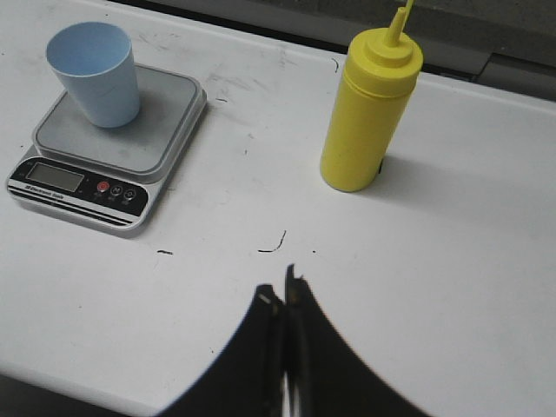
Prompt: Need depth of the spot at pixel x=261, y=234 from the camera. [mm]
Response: The depth is 439 mm.

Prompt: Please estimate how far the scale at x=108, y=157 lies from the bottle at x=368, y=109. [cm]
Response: The distance is about 26.0 cm.

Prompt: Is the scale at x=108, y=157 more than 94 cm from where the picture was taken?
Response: No

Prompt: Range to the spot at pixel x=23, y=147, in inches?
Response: The depth is 18.8 in.

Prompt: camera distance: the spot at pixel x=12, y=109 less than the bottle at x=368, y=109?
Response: No

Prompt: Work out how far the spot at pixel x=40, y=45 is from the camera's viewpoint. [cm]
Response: 56.8 cm or so.

